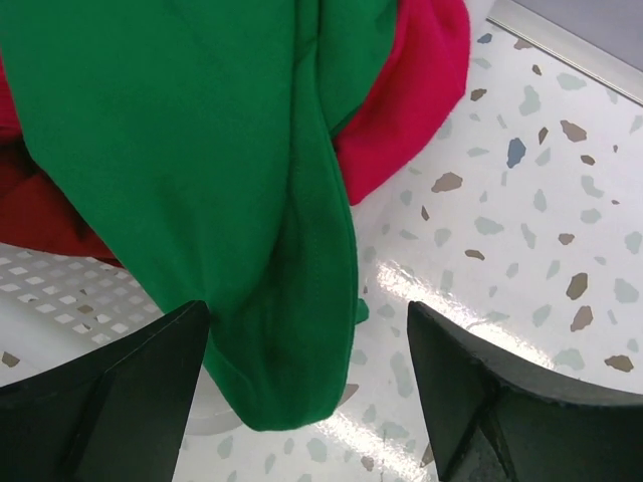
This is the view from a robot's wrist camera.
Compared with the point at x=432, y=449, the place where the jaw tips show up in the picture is higher.
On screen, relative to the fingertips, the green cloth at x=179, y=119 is higher.
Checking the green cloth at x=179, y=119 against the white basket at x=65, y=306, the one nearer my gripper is the green cloth.
